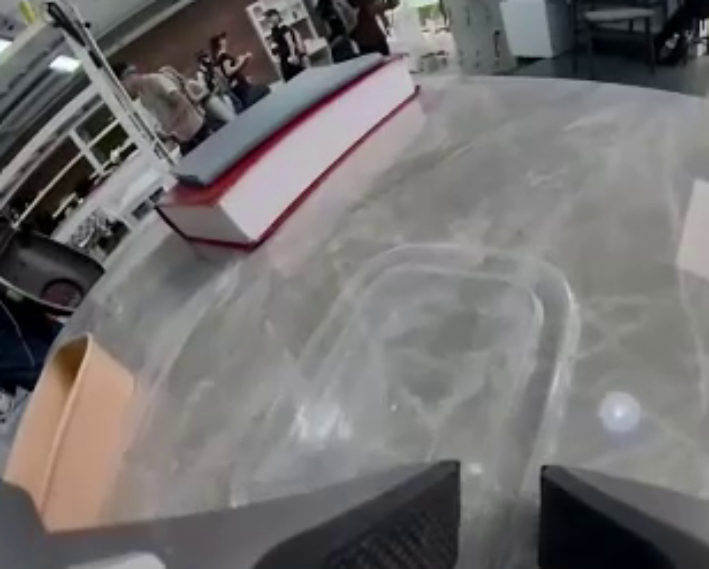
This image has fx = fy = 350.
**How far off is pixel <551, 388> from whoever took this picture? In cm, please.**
11 cm.

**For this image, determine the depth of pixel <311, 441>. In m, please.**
0.15 m.

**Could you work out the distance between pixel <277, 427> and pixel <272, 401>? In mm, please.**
15 mm.

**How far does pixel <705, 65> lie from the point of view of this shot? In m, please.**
1.29 m.

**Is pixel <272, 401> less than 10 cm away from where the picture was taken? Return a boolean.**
False

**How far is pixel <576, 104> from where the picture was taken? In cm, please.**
23 cm.

